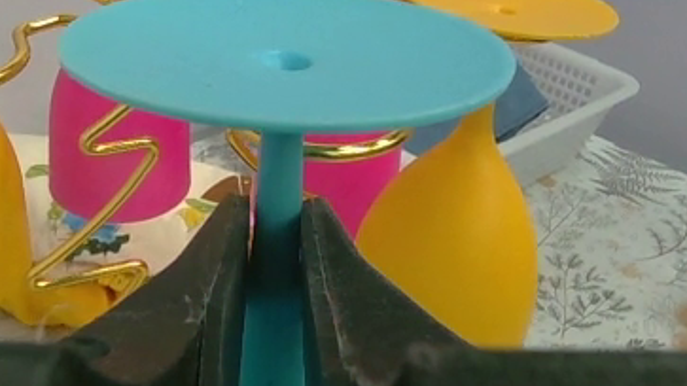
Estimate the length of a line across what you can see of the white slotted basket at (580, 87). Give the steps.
Physical span ≈ 13.0 cm
Edge pixels: (562, 167), (578, 52)
Span in the image = sqrt((578 - 562)^2 + (167 - 52)^2) = 116 px
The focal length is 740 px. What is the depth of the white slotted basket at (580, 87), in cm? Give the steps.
Distance = focal length * physical span / span in the image = 740 * 13.0 / 116 = 82.9 cm
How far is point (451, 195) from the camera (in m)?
0.277
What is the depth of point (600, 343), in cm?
55.4
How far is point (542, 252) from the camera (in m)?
0.650
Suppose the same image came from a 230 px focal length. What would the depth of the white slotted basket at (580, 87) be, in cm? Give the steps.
Distance = focal length * physical span / span in the image = 230 * 13.0 / 116 = 25.8 cm
